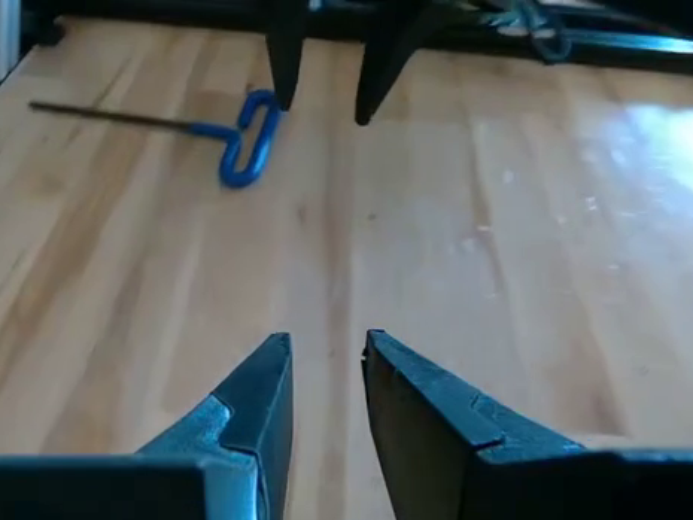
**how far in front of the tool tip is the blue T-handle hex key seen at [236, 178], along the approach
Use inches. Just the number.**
8.5

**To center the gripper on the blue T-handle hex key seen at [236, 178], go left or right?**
left

